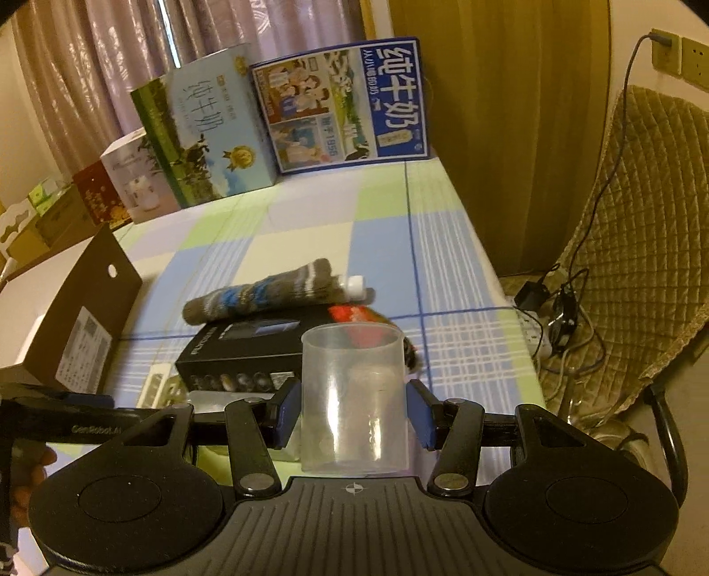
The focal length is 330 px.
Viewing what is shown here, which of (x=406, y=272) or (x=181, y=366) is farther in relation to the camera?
(x=406, y=272)

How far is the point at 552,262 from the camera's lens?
811 millimetres

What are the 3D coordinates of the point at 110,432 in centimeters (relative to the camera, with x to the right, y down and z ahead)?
(-16.1, 8.2, 16.6)

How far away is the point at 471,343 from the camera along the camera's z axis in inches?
11.11

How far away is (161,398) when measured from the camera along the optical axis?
272mm

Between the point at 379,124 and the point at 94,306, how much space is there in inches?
20.02

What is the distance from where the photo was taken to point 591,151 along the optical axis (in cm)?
56.6

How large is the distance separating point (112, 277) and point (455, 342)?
0.439 m

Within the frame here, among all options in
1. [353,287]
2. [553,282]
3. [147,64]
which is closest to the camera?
[353,287]

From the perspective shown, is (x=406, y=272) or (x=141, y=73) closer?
(x=406, y=272)

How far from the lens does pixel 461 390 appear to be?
0.254 meters

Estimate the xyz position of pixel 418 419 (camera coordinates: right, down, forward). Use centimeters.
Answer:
(2.2, 3.8, 10.9)

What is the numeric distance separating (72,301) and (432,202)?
0.486 m

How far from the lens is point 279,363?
0.233m

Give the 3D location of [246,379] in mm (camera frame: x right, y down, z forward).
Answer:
(-80, 54, 238)

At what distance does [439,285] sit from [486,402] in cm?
13.6

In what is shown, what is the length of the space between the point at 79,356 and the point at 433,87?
703 millimetres

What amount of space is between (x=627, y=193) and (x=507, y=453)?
1.922 feet

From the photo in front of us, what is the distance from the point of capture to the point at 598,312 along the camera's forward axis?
59.9cm

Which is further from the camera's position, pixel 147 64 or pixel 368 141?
pixel 147 64

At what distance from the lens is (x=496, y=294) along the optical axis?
1.032ft

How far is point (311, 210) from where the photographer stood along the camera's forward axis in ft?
1.569

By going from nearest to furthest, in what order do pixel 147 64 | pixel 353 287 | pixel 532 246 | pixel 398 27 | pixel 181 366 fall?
1. pixel 181 366
2. pixel 353 287
3. pixel 398 27
4. pixel 532 246
5. pixel 147 64
